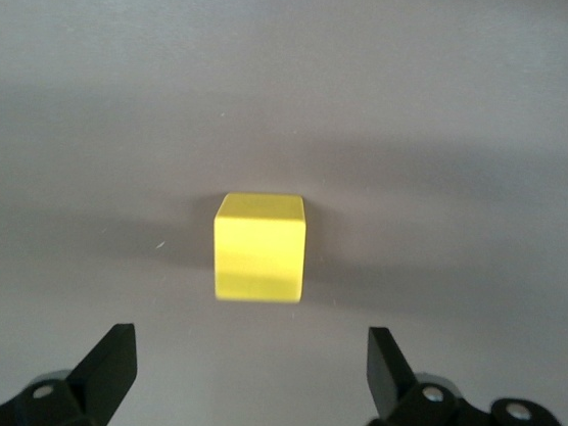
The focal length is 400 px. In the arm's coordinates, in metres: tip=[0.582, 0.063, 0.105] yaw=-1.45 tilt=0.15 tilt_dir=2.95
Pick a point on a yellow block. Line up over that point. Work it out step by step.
Yellow block: pixel (259, 227)
Spot straight below the gripper: (265, 272)
Gap right in the image: about -0.003 m
Gap up in the image: about 0.028 m
Image right, in the arm's axes = (cos(yaw), sin(yaw)) = (cos(-1.45), sin(-1.45)) = (0.121, -0.993)
Image up, in the arm's axes = (-sin(yaw), cos(yaw)) = (0.993, 0.121)
Move = gap right * image right + gap up * image up = -0.003 * (0.121, -0.993) + 0.028 * (0.993, 0.121) = (0.027, 0.006) m
New position = tip + move = (0.582, 0.063) + (0.027, 0.006) = (0.609, 0.069) m
Length of the move = sqrt(0.027^2 + 0.006^2) = 0.028 m
Lined up before moving (within 0.02 m)? 0.028 >= 0.02, so no
